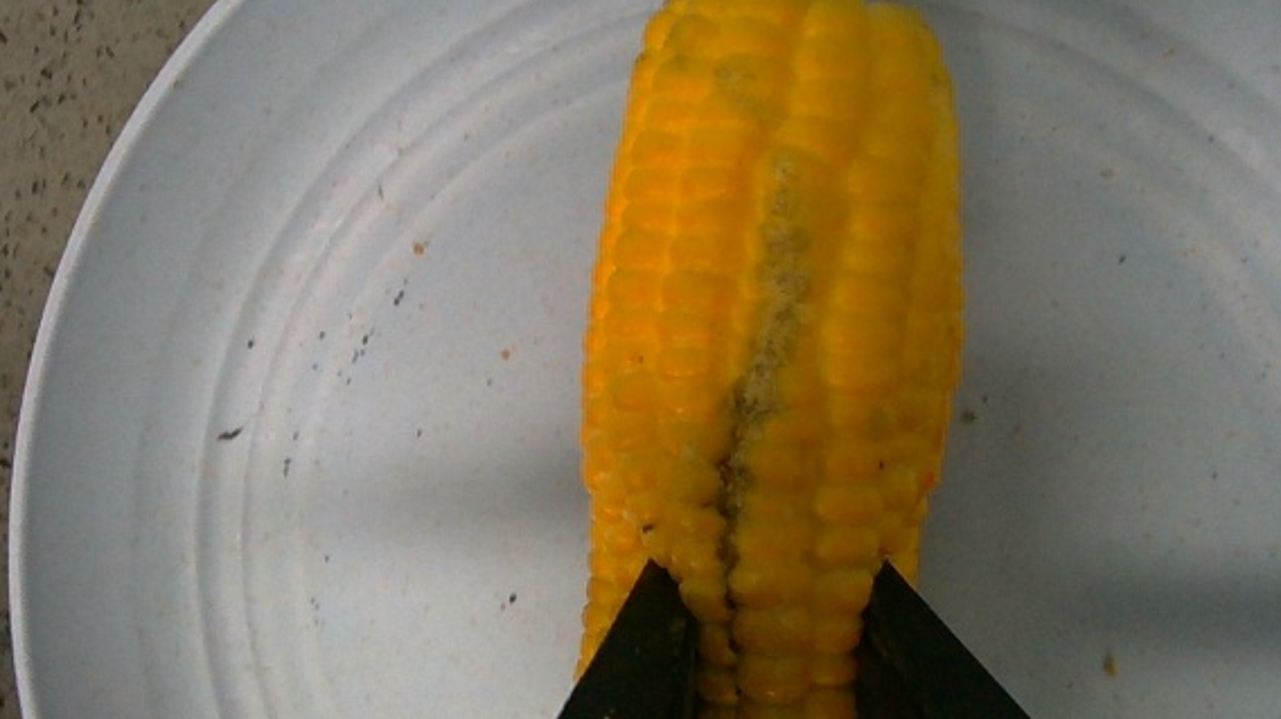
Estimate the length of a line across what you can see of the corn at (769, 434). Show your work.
Actual size ≈ 3.8 cm
Edge pixels: (586, 410), (941, 457)
Size in pixels = √((941 − 586)² + (457 − 410)²) = 358 px
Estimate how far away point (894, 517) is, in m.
0.089
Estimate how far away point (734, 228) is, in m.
0.087
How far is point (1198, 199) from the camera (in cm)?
11.5
